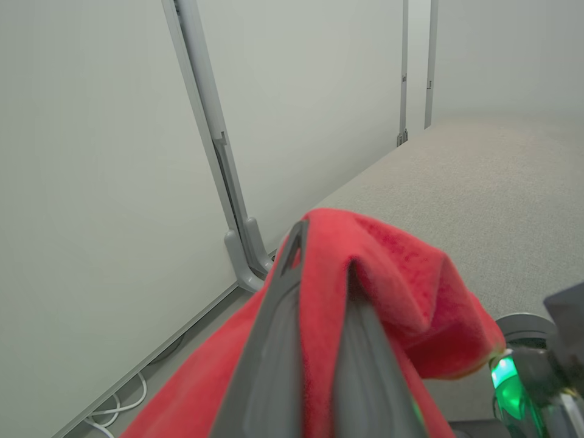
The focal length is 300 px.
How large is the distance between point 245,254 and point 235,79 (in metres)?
0.492

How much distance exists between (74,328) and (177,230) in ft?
0.881

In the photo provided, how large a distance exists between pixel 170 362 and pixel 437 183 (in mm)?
798

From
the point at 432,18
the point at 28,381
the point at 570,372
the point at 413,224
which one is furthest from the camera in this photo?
the point at 432,18

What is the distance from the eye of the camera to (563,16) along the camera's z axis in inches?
33.75

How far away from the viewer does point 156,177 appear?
663 millimetres

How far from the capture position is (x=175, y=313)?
30.68 inches

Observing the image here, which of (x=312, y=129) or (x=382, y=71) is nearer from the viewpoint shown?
(x=312, y=129)

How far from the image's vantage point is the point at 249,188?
874 mm

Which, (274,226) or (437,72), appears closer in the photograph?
(274,226)

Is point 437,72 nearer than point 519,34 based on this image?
No

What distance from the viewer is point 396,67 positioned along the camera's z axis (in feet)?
4.408

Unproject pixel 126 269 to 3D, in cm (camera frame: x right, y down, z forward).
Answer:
(-34.7, 10.7, 66.0)

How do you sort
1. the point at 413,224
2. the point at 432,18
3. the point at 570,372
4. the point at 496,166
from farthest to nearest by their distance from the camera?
the point at 432,18, the point at 496,166, the point at 413,224, the point at 570,372

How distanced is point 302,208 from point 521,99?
97.7cm

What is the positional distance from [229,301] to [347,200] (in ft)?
1.748

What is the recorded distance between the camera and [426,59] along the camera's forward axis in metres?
1.293

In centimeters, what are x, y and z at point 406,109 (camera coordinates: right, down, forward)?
(60.6, -58.2, 149.8)

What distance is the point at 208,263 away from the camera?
2.698 ft

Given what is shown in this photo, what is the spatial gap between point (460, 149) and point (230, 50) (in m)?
0.654

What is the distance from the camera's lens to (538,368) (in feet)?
0.301

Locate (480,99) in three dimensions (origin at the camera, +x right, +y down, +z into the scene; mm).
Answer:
(816, -519, 1182)

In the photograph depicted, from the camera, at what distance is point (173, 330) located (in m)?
0.785
